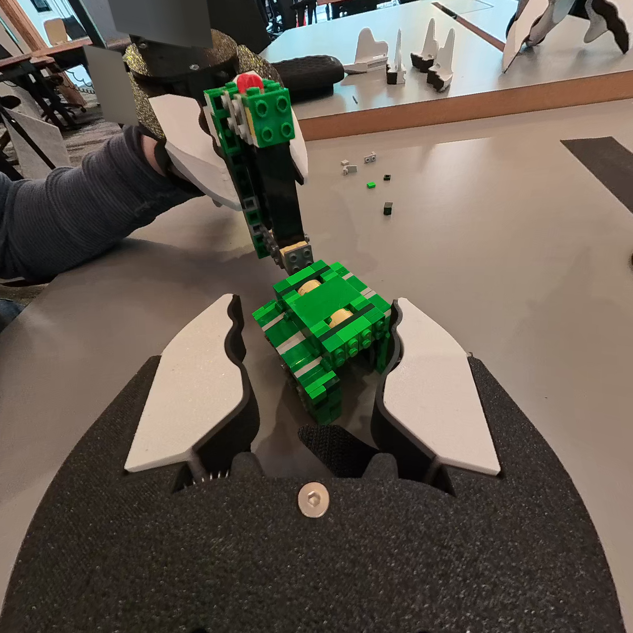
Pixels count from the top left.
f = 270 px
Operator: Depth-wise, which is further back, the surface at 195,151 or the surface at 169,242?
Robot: Looks like the surface at 169,242.
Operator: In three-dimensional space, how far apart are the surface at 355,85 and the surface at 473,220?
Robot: Just about 40.0 cm.
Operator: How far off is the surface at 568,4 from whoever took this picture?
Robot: Maybe 37.1 cm.
